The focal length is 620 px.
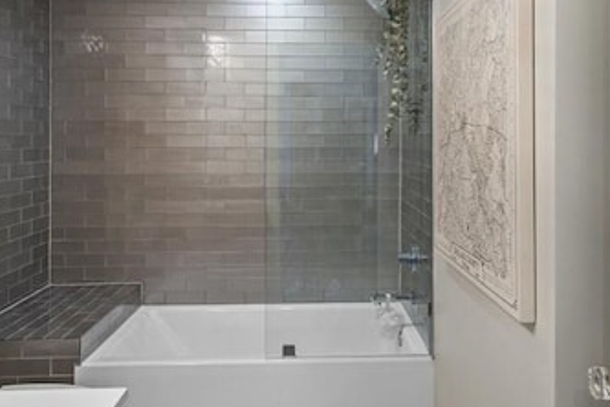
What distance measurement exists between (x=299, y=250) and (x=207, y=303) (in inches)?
33.4

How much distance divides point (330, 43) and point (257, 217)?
1133mm

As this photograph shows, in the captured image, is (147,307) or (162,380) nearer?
(162,380)

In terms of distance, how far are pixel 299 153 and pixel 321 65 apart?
47cm

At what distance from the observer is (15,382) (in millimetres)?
2808

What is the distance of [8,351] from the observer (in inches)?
110

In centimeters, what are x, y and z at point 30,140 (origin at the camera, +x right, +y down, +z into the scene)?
(-152, -36, 351)

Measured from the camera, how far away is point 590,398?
55.0 inches

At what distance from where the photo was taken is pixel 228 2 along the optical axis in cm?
362

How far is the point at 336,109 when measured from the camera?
313 centimetres

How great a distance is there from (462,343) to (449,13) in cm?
123

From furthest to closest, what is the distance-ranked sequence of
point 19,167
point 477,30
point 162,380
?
point 19,167 → point 162,380 → point 477,30

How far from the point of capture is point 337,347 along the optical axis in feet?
9.89

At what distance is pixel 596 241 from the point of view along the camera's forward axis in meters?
1.39

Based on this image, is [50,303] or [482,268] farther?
[50,303]

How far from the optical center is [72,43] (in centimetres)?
369

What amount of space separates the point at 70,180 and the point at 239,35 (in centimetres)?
132

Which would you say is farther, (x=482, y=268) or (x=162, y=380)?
(x=162, y=380)

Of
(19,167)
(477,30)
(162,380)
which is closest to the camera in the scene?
(477,30)

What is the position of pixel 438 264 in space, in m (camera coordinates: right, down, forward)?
(0.59, 0.27, 2.69)

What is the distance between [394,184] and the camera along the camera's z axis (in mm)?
3135

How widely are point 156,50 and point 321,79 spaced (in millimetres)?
1126

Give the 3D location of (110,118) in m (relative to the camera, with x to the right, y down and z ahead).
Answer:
(-1.15, -0.51, 3.72)
